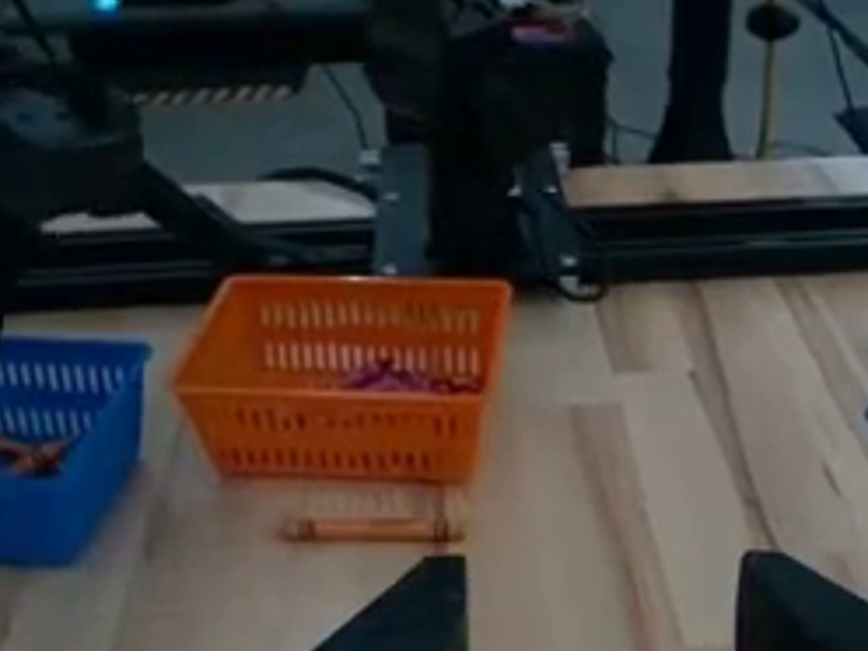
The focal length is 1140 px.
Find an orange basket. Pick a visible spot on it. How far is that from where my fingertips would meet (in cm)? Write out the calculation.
Where the fingertips would meet: pixel (598, 601), depth: about 10.9 cm
Orange basket: pixel (295, 330), depth: about 60.1 cm
Ahead = object depth - fingertip depth = 60.1 - 10.9 = 49.2 cm
Right of the fingertips: about -11.1 cm
Down from the fingertips: about -5.8 cm
Distance = sqrt(ahead^2 + right^2 + down^2) = sqrt(49.2^2 + (-11.1)^2 + (-5.8)^2) = 50.8 cm
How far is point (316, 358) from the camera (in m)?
0.60
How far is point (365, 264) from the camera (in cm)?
70.6
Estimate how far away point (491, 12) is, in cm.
62.0
